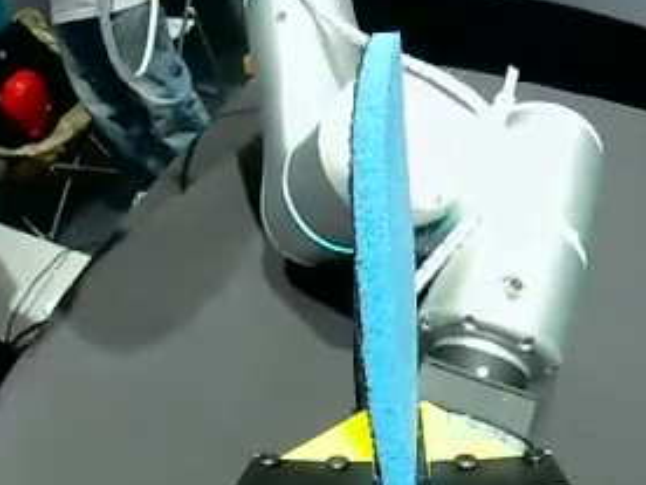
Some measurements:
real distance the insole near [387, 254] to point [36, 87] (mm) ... 1997
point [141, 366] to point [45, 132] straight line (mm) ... 1690
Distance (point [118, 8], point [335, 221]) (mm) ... 1239
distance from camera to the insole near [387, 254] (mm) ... 87
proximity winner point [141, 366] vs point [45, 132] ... point [141, 366]
